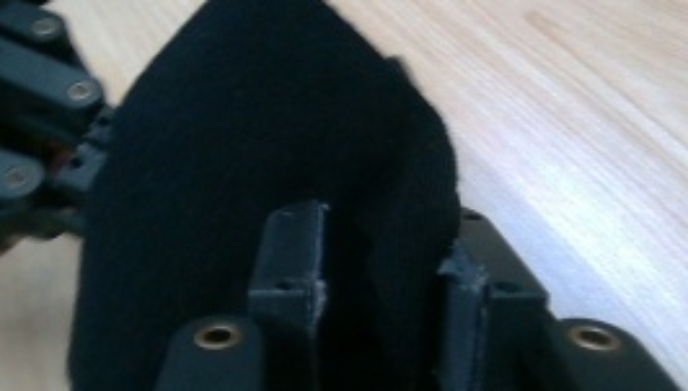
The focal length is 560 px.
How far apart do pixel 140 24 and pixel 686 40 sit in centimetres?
29.6

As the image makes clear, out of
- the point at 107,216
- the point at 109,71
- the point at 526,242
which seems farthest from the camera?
the point at 109,71

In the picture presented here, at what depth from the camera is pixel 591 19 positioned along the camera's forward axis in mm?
260

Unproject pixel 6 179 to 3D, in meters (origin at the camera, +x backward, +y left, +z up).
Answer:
(-0.119, 0.074, 0.003)

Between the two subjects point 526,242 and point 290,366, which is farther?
point 526,242

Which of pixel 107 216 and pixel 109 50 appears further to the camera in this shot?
pixel 109 50

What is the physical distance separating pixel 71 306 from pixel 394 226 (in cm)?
20.9

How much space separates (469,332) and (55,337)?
8.68 inches

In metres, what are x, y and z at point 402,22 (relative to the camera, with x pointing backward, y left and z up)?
(-0.292, -0.029, 0.088)

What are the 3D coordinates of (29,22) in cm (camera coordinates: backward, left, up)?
(-13.5, 7.7, 4.2)

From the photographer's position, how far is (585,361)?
0.064 m

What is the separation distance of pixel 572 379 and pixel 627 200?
0.543ft

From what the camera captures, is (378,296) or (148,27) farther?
(148,27)

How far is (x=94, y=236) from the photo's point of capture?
9.3cm

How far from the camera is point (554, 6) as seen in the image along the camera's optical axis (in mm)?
270

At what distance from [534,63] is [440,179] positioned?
0.181 meters

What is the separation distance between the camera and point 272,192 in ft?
0.312

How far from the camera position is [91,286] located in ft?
0.304

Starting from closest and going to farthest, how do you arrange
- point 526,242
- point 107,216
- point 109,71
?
point 107,216 < point 526,242 < point 109,71

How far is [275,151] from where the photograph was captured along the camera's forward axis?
96mm

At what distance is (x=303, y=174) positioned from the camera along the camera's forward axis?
9.6 centimetres

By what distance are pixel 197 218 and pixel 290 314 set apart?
0.101 ft

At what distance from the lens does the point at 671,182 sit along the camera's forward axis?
207 millimetres
